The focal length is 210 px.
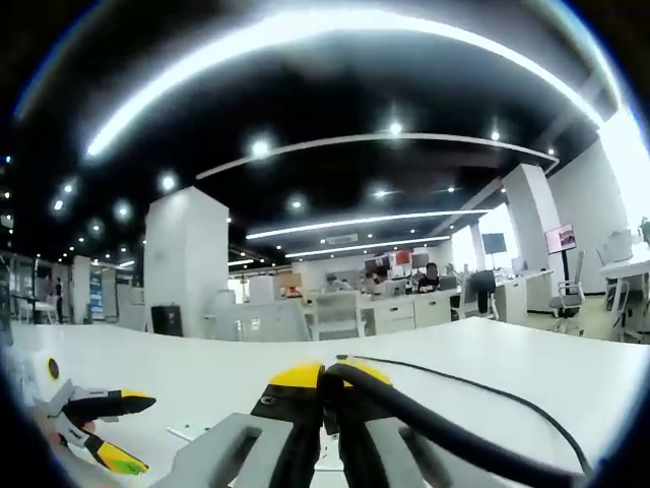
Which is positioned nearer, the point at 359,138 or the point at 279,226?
the point at 359,138

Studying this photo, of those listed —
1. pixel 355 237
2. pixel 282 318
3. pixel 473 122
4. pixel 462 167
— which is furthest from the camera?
pixel 355 237

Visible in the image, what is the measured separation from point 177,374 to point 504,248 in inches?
165.66

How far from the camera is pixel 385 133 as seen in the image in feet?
7.25

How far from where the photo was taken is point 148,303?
2235 millimetres

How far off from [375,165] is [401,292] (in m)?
2.06

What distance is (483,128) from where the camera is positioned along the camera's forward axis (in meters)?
2.03

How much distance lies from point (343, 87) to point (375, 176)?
197.2cm

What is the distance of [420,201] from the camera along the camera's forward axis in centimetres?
461.7

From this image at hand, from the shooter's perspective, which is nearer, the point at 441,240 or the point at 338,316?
the point at 338,316

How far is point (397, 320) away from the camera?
198.1 cm

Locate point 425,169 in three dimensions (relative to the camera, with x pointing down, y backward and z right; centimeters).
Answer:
(-155.5, -328.2, 170.8)

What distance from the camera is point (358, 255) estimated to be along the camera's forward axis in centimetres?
523.0

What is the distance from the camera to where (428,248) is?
5.21m

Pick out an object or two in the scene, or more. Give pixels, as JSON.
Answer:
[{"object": "cable", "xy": [447, 425]}]

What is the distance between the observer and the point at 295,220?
510.4 cm

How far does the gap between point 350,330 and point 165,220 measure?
2857 mm

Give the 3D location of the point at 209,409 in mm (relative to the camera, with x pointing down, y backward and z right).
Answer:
(253, -252, -197)
